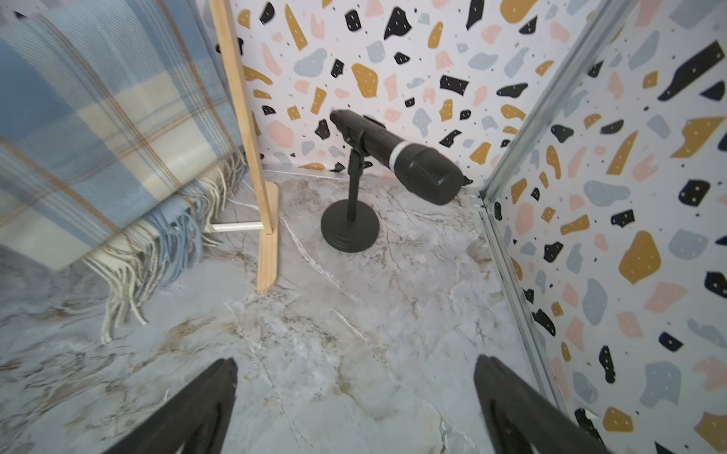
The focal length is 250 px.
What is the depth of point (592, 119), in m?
0.396
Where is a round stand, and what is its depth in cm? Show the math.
Location: (352, 237)
Edge pixels: (321, 222), (378, 229)
Apparent size = sqrt((378 - 321)**2 + (229 - 222)**2) = 57 px
Actual size ~ 10.5 cm
Distance = focal length * actual size / apparent size = 250 * 10.5 / 57 = 46.1 cm
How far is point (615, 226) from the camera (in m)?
0.355
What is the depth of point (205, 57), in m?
0.374
